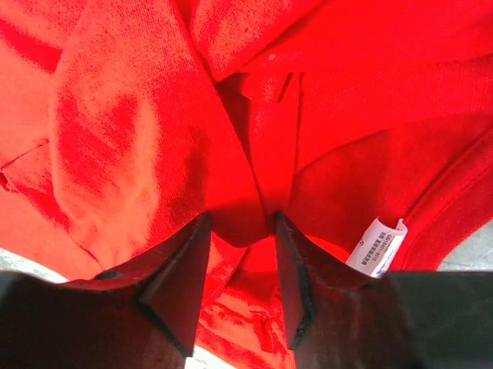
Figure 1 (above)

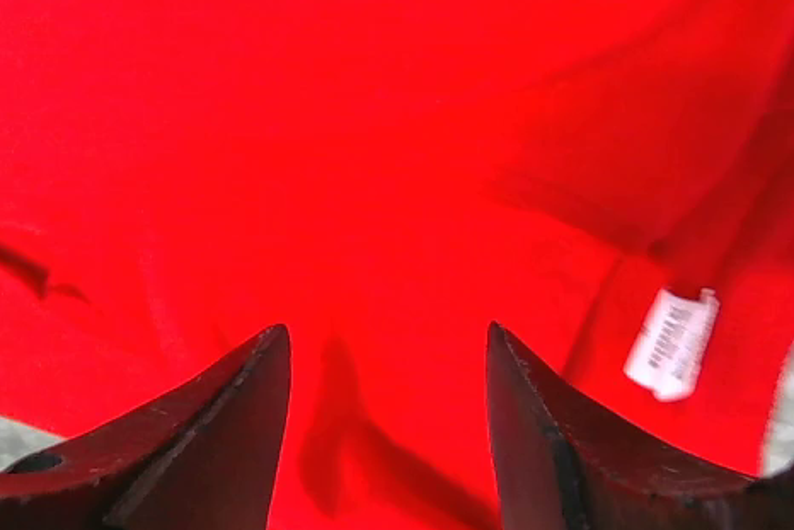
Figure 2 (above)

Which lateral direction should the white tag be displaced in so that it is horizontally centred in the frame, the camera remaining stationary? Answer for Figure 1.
left

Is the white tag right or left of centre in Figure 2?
right

